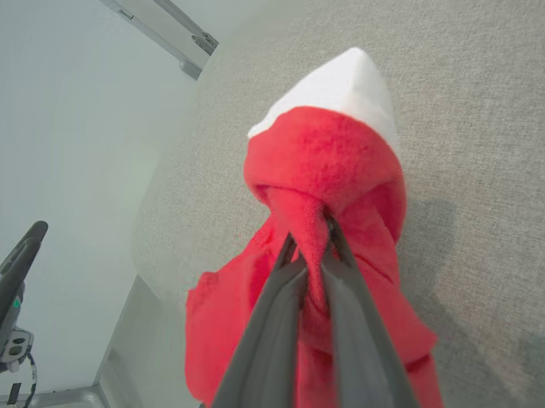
[request] What distance is the spot at pixel column 459, row 298 from the camera at? Round it.
[reply] 14 centimetres
[request] What distance is the spot at pixel column 523, row 163 from the camera at? Round it.
[reply] 13 centimetres
[request] What distance is the spot at pixel column 529, row 78 from the camera at? Round it.
[reply] 14 centimetres
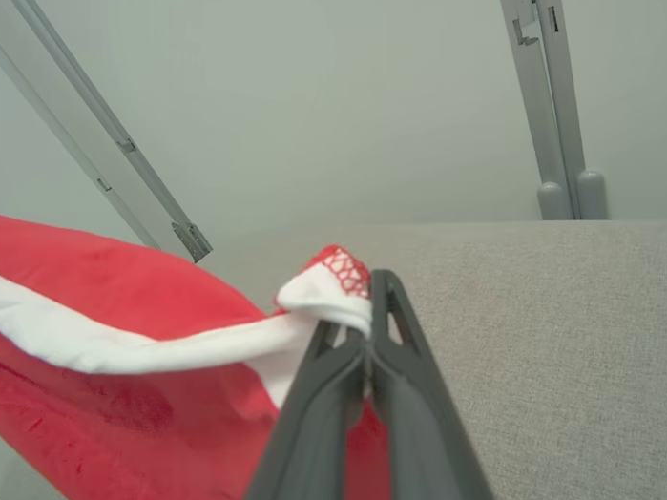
[request] What distance is the spot at pixel column 403, row 175 from the camera at? Round it.
[reply] 84 centimetres
[request] What distance is the spot at pixel column 448, row 57 from the camera at? Round it.
[reply] 67 centimetres
[request] What distance is the spot at pixel column 592, row 464 from the camera at? Round it.
[reply] 27 centimetres
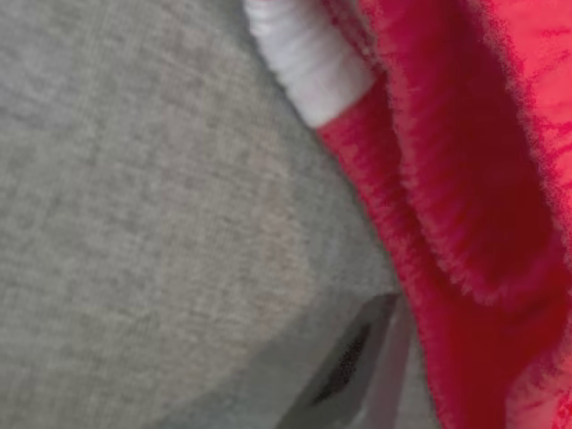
[request] What distance is the spot at pixel column 332, row 186 from the camera at? Round it.
[reply] 11 centimetres
[request] What distance is the spot at pixel column 135, row 158 from the camera at? Round it.
[reply] 10 centimetres
[request] What distance is the spot at pixel column 21, row 86 from the camera at? Round it.
[reply] 9 centimetres
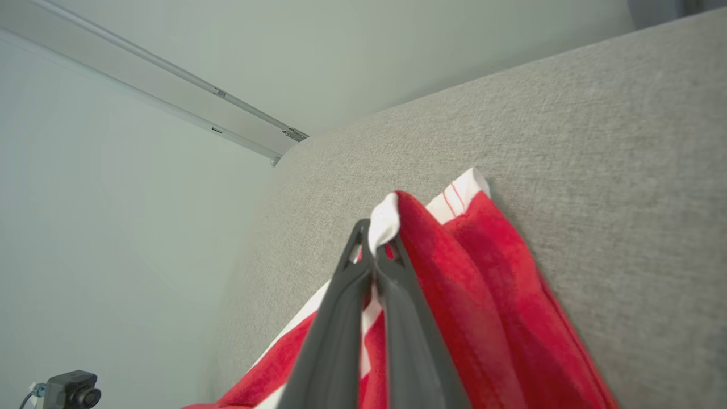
[request] What distance is the spot at pixel column 67, row 380 from the camera at? Round it.
[reply] 25 centimetres
